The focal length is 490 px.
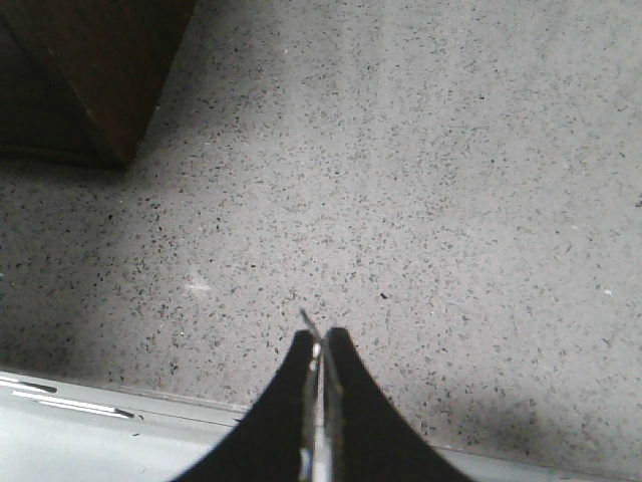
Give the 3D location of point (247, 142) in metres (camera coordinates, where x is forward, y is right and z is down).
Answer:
(0.309, -0.049, -0.056)

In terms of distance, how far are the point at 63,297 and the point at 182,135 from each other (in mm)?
118

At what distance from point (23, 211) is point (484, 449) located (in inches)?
11.05

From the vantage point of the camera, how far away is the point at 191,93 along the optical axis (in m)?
0.328

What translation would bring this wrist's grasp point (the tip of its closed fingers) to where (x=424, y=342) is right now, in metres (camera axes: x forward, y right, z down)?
(0.132, 0.050, 0.025)

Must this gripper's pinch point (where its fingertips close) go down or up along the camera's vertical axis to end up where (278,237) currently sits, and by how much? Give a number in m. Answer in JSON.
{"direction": "up", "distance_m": 0.028}

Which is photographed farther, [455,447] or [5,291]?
[5,291]

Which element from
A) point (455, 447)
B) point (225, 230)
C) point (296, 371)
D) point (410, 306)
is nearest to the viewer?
point (296, 371)

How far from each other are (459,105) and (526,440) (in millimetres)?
198

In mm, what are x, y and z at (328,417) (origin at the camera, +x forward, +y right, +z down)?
(90, 1, 34)

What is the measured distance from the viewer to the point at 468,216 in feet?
0.922

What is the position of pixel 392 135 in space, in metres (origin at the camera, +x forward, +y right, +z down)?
(0.309, 0.043, -0.060)

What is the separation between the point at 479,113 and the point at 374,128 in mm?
68

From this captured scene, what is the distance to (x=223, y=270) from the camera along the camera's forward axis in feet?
0.887

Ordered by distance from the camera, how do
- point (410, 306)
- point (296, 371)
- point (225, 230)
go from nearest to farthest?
point (296, 371) < point (410, 306) < point (225, 230)

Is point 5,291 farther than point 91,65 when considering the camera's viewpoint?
Yes

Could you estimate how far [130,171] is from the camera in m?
0.301

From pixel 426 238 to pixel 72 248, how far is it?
200 mm

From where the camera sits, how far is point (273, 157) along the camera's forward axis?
0.304 m

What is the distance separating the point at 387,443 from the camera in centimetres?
7.2

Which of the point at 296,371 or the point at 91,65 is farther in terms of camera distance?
the point at 91,65

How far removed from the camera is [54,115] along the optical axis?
25.8 cm

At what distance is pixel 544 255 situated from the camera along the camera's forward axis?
269 millimetres

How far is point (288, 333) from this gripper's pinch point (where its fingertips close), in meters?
0.139

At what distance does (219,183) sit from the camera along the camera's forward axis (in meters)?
0.296

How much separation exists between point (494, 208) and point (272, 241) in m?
0.128

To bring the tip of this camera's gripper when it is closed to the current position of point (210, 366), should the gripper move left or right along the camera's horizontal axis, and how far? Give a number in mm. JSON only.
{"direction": "left", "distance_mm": 58}
